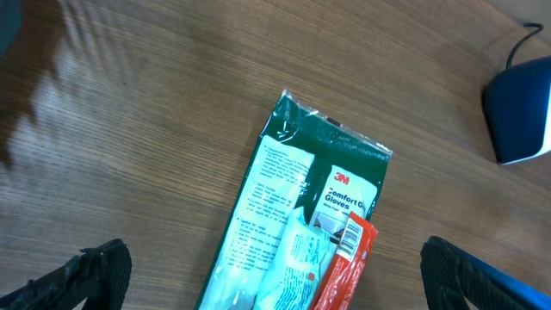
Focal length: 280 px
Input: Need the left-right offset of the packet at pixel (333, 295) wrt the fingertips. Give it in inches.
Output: right 1.8
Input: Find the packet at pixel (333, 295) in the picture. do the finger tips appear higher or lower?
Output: higher
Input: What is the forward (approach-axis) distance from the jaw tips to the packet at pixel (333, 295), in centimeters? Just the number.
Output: 7.5
